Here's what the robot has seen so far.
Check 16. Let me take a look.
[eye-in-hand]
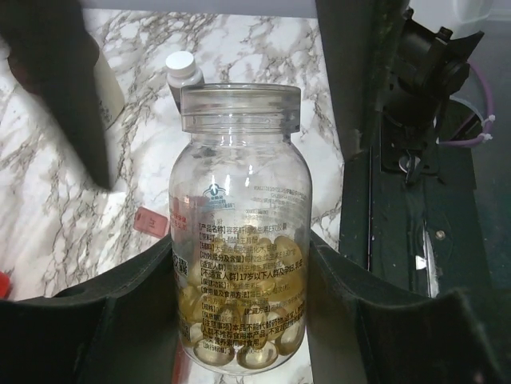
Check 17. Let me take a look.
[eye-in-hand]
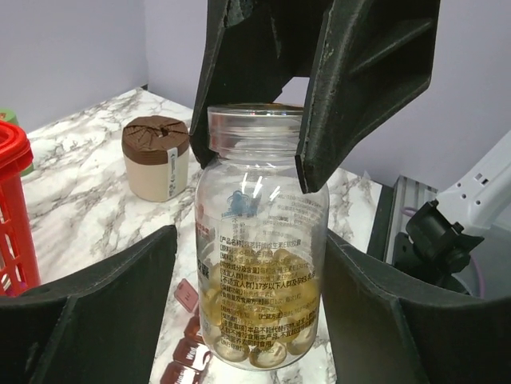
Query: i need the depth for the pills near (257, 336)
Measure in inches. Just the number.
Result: 4.3
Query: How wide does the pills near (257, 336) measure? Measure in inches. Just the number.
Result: 1.7
